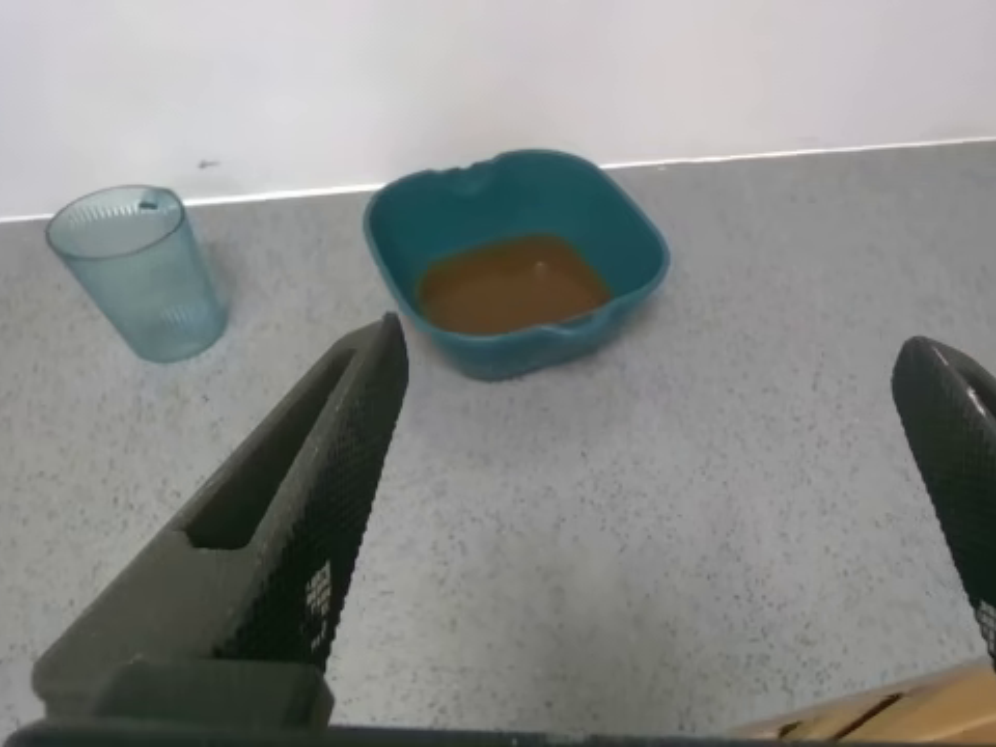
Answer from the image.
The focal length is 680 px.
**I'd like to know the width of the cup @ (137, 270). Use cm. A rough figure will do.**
8cm.

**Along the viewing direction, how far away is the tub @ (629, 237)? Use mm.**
556mm.

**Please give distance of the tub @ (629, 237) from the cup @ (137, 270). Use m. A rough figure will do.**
0.36m.

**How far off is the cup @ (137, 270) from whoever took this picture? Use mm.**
448mm.

